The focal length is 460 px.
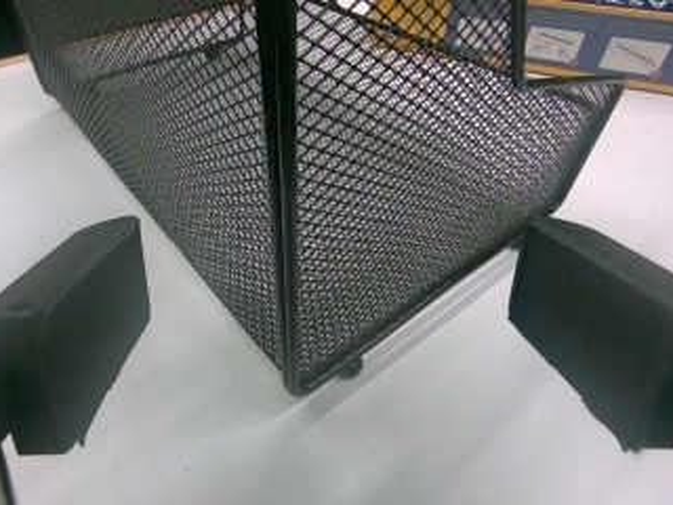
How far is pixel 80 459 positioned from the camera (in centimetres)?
15.0

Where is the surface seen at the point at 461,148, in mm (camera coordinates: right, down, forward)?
(37, -31, 140)

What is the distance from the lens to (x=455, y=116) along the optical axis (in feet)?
0.42

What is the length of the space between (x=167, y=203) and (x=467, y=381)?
14.5cm

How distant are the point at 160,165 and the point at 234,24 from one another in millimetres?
101

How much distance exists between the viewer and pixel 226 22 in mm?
89

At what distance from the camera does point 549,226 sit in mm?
91

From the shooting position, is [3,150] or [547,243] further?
[3,150]

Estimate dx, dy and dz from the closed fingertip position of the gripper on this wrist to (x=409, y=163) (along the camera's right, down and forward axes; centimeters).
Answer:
(2.3, -2.0, 1.7)

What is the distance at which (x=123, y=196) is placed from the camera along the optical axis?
10.04 inches

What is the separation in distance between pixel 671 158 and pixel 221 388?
316mm

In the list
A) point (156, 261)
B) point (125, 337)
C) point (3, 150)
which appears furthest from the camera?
point (3, 150)

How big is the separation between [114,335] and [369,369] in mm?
116

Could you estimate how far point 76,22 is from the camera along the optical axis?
17.9cm

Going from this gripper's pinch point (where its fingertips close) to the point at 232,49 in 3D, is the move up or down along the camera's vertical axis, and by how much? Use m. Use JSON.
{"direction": "up", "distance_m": 0.037}

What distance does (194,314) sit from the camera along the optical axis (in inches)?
7.80

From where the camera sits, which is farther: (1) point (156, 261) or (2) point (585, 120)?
(1) point (156, 261)

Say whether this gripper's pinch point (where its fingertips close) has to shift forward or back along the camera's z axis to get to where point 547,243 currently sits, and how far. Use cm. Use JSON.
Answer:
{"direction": "back", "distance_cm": 1.8}

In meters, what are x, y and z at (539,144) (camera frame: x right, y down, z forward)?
(0.076, -0.041, 0.177)

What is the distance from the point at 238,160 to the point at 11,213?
20.1 cm

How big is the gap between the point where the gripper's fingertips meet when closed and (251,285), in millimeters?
53

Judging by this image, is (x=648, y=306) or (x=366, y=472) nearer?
(x=648, y=306)

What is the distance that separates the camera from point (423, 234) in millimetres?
158

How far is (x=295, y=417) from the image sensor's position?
0.17m

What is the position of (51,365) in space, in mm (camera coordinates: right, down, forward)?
(-44, 18, 68)

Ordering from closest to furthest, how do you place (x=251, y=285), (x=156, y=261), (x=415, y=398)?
1. (x=251, y=285)
2. (x=415, y=398)
3. (x=156, y=261)

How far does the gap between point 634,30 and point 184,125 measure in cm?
36.8
